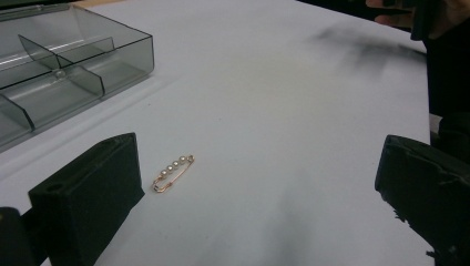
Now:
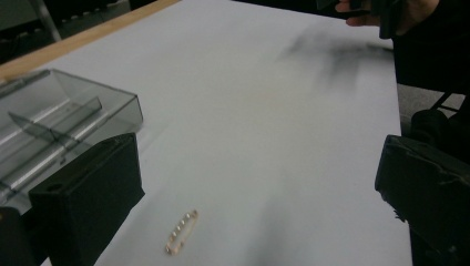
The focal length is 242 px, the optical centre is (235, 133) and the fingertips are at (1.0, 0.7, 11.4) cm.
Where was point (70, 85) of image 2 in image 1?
[86, 24]
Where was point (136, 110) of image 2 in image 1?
[149, 51]
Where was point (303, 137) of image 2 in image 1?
[319, 114]
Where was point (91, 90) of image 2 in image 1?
[106, 29]
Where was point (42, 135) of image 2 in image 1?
[47, 59]
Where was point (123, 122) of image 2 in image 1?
[132, 67]
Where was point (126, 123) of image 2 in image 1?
[135, 69]
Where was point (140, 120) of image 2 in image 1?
[150, 66]
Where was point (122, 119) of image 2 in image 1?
[131, 64]
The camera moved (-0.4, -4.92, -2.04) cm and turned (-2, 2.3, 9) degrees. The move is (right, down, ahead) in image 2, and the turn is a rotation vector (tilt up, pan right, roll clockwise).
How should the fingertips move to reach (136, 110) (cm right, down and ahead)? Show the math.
In image 1: (149, 51)
Lens distortion: small
Without the rotation = (149, 51) rotated by (2, -2.3, -9) degrees = (124, 56)
Disparity in y = 56 - 110 = -54 px
Pixels from centre = 56 - 133 = -77 px
Depth = (focal length * move down - pixels from centre * move ahead) / disparity = (242 * (-4.92) - (-77) * (-2.04)) / (-54) = (-1190.64 - 157.08) / (-54) = -1347.72 / (-54) = 25.0 cm
Right of the camera = (x - centre x) * depth / focal length = (136 - 235) * 25.0 / 242 = -10.2 cm
Down from the camera = (y - centre y) * depth / focal length = (110 - 133) * 25.0 / 242 = -2.4 cm
Offset = (right, down, depth) - fingertips = (-10.2, -2.4, 25.0) - (1.0, 0.7, 11.4) = (-11.2, -3.1, 13.6) cm
Between the fingers? no
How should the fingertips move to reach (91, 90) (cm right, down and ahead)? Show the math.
In image 1: (106, 29)
Lens distortion: small
Without the rotation = (106, 29) rotated by (2, -2.3, -9) degrees = (75, 39)
Disparity in y = 39 - 90 = -51 px
Pixels from centre = 39 - 133 = -94 px
Depth = (focal length * move down - pixels from centre * move ahead) / disparity = (242 * (-4.92) - (-94) * (-2.04)) / (-51) = (-1190.64 - 191.76) / (-51) = -1382.4 / (-51) = 27.1 cm
Right of the camera ~ -16.3 cm
Down from the camera ~ -4.9 cm
Offset = (right, down, depth) - fingertips = (-16.3, -4.9, 27.1) - (1.0, 0.7, 11.4) = (-17.3, -5.6, 15.7) cm
Between the fingers? no
